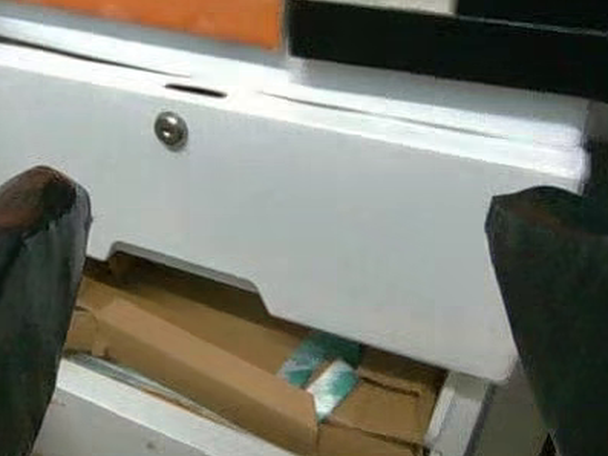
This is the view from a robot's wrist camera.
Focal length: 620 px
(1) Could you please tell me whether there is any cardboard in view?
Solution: Yes, there is brown cardboard in view.
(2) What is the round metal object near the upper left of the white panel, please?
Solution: A keyhole lock
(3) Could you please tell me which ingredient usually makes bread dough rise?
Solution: Yeast
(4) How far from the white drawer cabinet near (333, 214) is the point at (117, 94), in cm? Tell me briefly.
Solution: Best guess: 13.8 centimeters.
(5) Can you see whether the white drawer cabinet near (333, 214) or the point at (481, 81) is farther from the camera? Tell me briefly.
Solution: Farther: the white drawer cabinet near (333, 214)
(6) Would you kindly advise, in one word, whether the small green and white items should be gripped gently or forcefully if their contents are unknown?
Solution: Gently
